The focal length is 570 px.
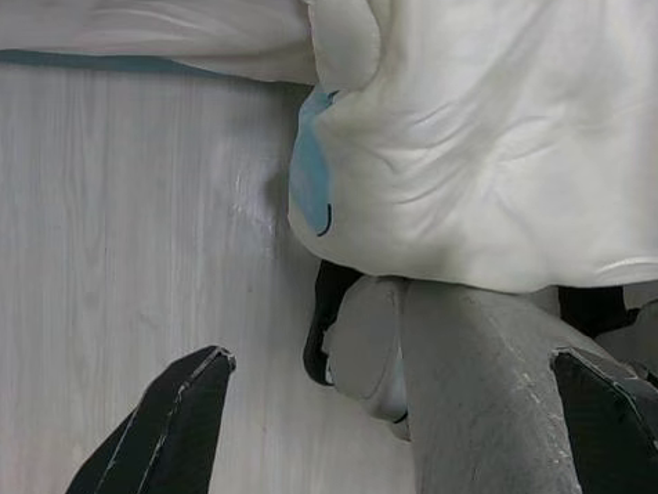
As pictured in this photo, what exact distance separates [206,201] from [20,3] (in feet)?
1.111

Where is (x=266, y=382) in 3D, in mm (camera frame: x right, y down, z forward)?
(-76, 167, 686)

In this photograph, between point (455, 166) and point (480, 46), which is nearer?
point (480, 46)

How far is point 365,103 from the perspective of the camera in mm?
198

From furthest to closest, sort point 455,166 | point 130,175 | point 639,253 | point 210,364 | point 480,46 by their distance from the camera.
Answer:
point 130,175, point 639,253, point 455,166, point 480,46, point 210,364

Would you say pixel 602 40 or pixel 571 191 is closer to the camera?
pixel 602 40

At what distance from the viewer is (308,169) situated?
9.38 inches

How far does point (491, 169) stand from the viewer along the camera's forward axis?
0.734 feet

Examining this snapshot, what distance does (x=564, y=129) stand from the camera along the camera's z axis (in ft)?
0.722

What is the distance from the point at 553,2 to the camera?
0.593ft

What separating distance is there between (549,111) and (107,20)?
9.41 inches

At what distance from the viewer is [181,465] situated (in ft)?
0.275

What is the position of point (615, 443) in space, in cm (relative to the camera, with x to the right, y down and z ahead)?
(4.5, 3.1, 8.4)

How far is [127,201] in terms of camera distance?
2.089 feet

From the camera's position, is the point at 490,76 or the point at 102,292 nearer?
the point at 490,76

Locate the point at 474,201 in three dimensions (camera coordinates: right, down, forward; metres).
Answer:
(0.061, -0.019, 0.230)

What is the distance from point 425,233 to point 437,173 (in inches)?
1.24

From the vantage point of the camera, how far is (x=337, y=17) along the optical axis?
20.3 cm

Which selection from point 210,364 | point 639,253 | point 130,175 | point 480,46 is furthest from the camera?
point 130,175

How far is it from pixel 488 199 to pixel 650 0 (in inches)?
3.49

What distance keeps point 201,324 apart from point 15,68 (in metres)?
0.337

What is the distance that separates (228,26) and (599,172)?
19.7 cm

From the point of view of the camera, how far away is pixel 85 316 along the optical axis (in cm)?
64.9
